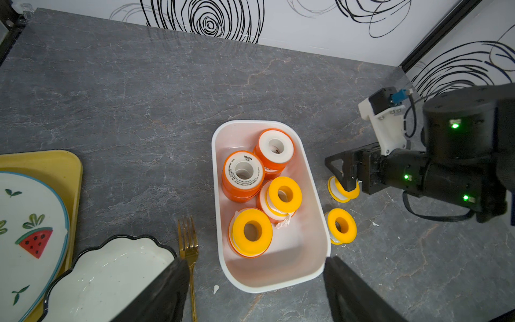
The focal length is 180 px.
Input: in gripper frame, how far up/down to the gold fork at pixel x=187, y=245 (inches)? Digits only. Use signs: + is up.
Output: -5.6
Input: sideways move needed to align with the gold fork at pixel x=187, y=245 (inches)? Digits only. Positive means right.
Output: -4.1
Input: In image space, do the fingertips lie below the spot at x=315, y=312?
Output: no
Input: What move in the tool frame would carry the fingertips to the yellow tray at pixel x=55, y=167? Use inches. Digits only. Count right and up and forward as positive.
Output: [-12.1, -1.7, 7.1]
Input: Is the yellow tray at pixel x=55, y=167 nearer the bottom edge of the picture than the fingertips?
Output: no
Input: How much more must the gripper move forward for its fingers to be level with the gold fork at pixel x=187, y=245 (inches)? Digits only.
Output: 5.1
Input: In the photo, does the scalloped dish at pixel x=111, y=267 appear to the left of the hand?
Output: yes
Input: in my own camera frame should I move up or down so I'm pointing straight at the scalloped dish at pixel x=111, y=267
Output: down
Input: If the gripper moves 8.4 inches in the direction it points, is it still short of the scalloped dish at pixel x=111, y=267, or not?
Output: no
